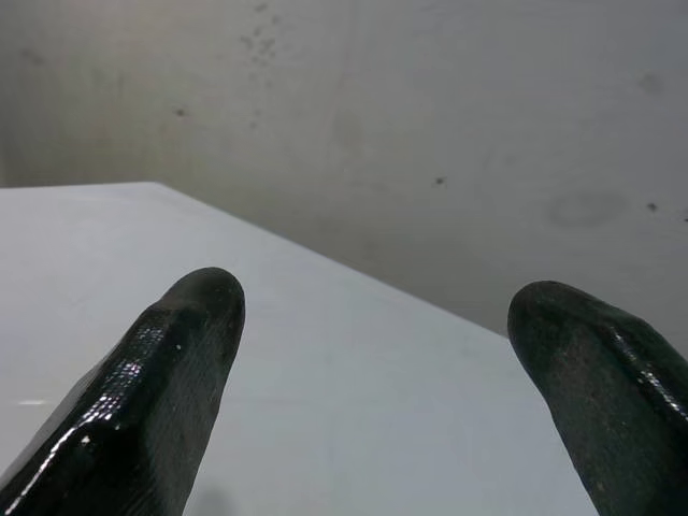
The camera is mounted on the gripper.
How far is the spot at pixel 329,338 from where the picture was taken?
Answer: Around 37.7 centimetres
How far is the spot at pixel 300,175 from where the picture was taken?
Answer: Around 74.3 centimetres
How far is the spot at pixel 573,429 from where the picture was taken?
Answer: Around 8.0 centimetres
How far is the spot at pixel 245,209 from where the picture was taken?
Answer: Around 79.8 centimetres
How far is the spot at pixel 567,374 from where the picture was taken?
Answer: Around 8.1 centimetres
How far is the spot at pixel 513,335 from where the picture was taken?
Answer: Around 10.2 centimetres
